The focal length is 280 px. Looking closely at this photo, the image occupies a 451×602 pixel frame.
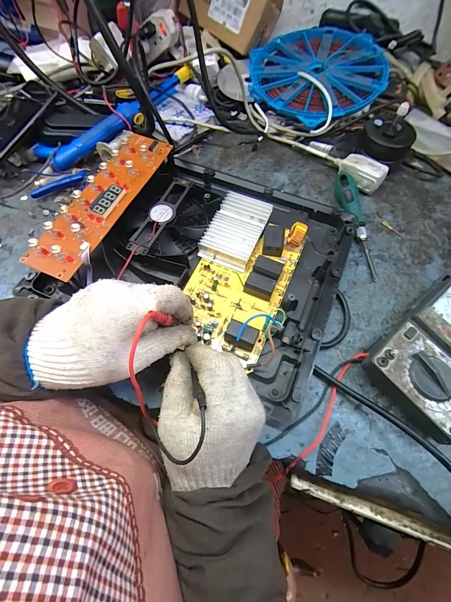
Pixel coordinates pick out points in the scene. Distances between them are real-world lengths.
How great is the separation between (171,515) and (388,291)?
0.363 metres

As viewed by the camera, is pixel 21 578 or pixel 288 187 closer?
pixel 21 578

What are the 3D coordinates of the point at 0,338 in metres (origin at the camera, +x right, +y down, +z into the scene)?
(-0.177, 0.030, 0.218)

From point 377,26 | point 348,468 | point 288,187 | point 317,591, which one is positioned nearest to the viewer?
point 348,468

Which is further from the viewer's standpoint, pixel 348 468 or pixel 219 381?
pixel 348 468

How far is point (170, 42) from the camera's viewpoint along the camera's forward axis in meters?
0.510

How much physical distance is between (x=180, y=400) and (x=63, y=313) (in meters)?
0.124

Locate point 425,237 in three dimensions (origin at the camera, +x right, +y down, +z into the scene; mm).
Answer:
(306, -96, 422)

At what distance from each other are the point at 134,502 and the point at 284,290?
267mm

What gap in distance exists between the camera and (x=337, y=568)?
883 millimetres

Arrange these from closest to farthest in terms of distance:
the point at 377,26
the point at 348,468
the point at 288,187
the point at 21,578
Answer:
the point at 21,578 → the point at 348,468 → the point at 288,187 → the point at 377,26

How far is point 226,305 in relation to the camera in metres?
0.348

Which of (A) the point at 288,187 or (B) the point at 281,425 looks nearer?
(B) the point at 281,425

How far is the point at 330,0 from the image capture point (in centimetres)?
55.0

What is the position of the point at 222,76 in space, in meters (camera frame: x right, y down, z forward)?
(-0.006, -0.508, 0.626)

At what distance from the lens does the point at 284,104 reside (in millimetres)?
479

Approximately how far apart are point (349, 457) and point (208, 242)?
0.300m

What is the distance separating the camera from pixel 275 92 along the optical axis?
1.634ft

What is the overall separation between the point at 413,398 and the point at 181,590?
0.269 meters

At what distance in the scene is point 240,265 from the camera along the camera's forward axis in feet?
1.214

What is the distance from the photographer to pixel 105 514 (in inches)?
6.56

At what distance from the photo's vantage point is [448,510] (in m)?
0.274

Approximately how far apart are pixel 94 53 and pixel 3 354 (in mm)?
577
